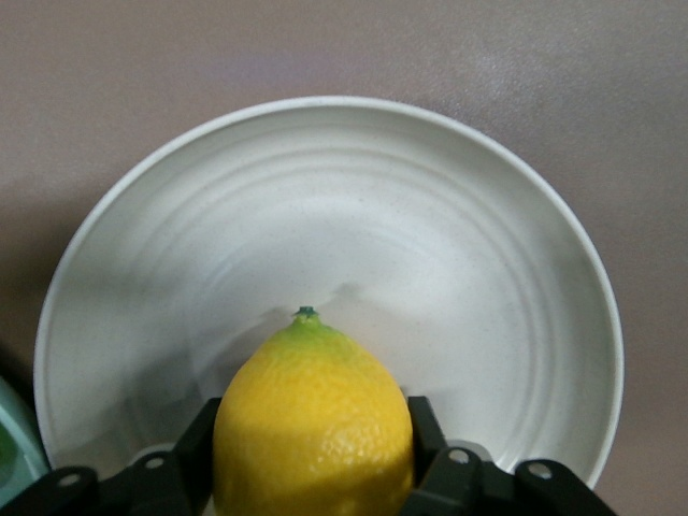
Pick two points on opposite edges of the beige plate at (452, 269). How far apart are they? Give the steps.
Actual size ≈ 19.5 cm
Edges: (51, 283), (613, 295)
Size in pixels = √((613 - 51)² + (295 - 283)²) = 562 px
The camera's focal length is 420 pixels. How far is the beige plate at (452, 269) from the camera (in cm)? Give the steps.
Distance = focal length × actual size / size in pixels = 420 × 19.5 / 562 = 14.6 cm
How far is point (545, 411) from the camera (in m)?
0.162
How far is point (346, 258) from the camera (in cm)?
15.2
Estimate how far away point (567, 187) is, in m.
0.158
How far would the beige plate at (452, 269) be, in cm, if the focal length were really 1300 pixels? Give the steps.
Distance = focal length × actual size / size in pixels = 1300 × 19.5 / 562 = 45.1 cm
